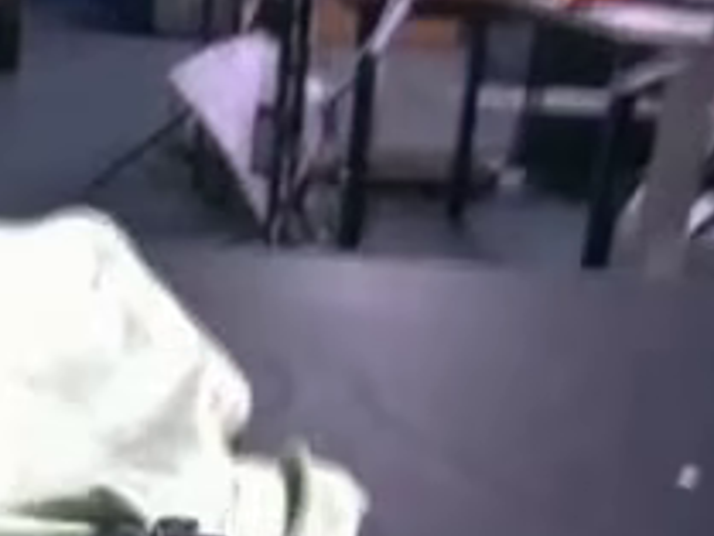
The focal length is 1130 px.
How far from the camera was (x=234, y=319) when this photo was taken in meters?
0.462

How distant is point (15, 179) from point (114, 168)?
1.079 ft

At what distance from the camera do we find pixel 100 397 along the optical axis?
1.181ft

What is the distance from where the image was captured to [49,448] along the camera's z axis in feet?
1.073

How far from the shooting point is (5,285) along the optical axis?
423 millimetres

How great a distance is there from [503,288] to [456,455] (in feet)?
0.521

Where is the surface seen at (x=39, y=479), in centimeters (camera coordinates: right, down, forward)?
(-9.0, 6.0, 31.0)

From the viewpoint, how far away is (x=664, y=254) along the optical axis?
1.662 metres

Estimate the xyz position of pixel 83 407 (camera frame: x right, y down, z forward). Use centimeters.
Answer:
(-8.7, 4.5, 35.2)

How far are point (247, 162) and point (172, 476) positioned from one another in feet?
9.376

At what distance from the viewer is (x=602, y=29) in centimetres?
144.6

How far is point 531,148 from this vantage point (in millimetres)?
3957

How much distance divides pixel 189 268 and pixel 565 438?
188 millimetres

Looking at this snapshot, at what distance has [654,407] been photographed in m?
0.434

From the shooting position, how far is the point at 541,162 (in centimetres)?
396.1

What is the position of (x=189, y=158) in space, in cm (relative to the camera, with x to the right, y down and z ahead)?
(-56.6, -36.5, 375.8)
